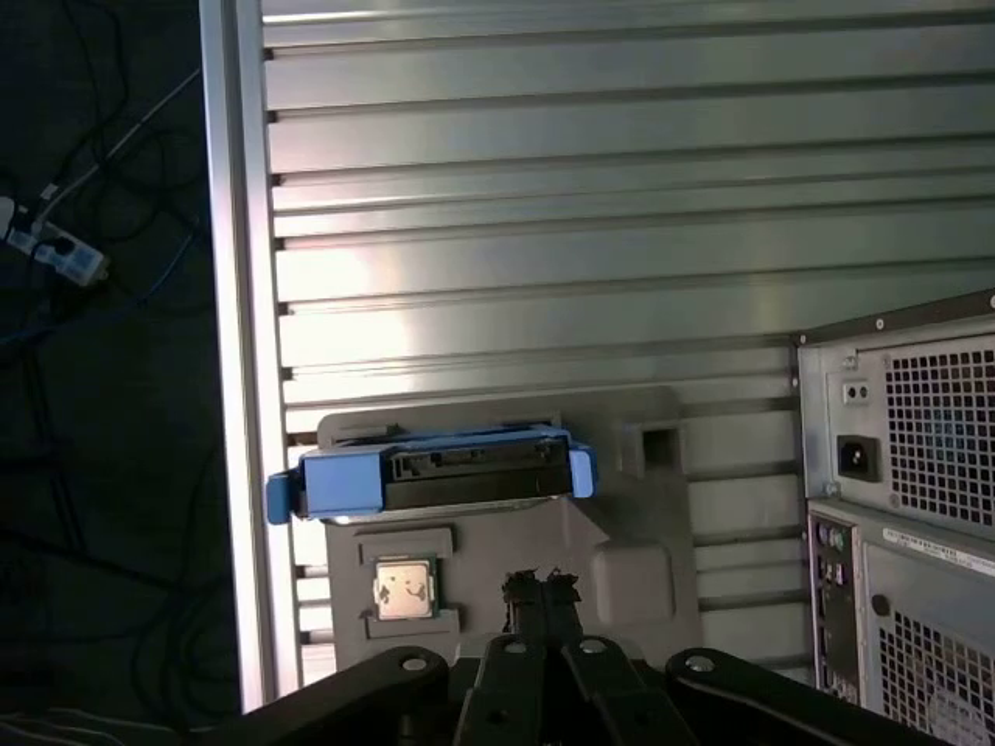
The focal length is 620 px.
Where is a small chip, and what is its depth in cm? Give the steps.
Pixel: (406, 583)
Edge pixels: (373, 589), (434, 589)
Size in the image = 434 - 373 = 61 px
Actual size ≈ 3.4 cm
Depth = focal length * actual size / size in the image = 620 * 3.4 / 61 = 34.6 cm
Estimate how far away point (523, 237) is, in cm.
37.6
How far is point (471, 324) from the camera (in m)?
0.373
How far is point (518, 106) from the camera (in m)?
0.378
